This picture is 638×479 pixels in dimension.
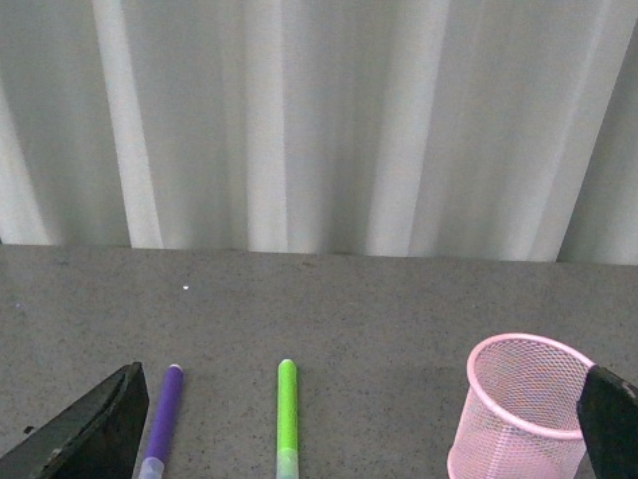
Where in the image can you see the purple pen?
(155, 436)

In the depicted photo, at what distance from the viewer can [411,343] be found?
51.8cm

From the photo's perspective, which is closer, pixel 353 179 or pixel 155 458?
pixel 155 458

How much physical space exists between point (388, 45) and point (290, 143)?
143 mm

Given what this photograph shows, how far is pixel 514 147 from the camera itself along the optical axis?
2.086 ft

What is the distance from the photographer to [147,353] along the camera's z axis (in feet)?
1.595

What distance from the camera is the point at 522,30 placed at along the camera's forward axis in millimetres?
579

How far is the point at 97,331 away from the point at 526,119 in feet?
1.674

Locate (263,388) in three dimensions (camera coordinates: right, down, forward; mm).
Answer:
(-48, 128, 453)

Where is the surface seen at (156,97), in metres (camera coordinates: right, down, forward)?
(-0.169, -0.147, 0.565)

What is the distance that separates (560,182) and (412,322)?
245mm

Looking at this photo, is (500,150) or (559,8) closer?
(559,8)

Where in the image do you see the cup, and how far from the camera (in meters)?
(518, 433), 0.308 meters

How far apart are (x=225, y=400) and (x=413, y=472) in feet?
0.530

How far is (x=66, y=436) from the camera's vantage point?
0.242 feet

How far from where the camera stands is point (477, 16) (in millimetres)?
556

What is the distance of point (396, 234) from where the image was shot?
0.656 m

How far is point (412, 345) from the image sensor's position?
51.6cm

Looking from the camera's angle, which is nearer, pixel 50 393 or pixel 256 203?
pixel 50 393
